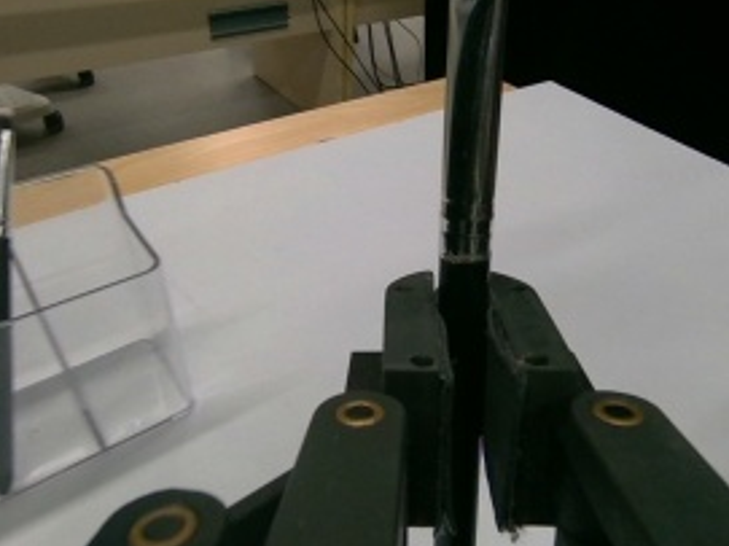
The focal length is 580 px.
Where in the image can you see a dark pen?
(469, 168)

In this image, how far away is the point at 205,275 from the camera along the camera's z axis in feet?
1.14

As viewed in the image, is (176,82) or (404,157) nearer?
(404,157)

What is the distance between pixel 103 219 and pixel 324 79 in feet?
5.21

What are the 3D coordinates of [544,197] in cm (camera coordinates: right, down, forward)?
(13.6, -5.6, 43.1)

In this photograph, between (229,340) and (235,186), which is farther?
(235,186)

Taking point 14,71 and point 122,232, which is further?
point 14,71

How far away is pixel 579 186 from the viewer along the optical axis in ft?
1.46

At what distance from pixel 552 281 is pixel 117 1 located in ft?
4.16

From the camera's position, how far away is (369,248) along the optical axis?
0.38 m

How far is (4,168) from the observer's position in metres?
0.22

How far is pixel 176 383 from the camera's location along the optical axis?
0.26 meters

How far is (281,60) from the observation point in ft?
6.26

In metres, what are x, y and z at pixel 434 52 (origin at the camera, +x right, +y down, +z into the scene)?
(0.185, -0.577, 1.528)

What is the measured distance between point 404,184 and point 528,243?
0.11m

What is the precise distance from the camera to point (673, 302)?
1.120 feet

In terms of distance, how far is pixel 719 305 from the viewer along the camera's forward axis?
34.1 cm

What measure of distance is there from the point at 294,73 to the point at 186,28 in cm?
52.3
